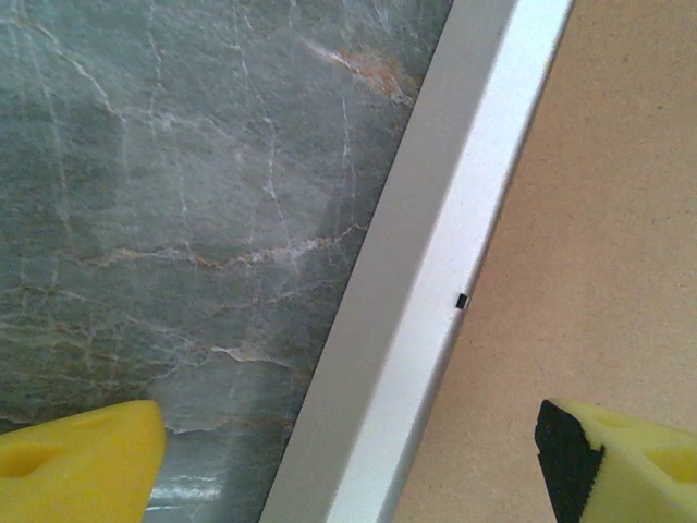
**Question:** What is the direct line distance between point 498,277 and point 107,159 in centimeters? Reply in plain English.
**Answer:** Point 498,277 and point 107,159 sit about 12.1 centimetres from each other.

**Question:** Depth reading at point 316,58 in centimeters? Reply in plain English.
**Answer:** Looking through the camera, point 316,58 is about 10.5 centimetres away.

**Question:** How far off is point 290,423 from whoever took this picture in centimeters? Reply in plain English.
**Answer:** The range from the camera to point 290,423 is 12.2 centimetres.

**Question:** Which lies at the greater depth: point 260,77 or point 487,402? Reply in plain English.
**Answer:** Depth comparison of point 260,77 and point 487,402: the farther is point 487,402.

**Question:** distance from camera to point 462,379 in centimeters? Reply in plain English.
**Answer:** The range from the camera to point 462,379 is 14.6 centimetres.

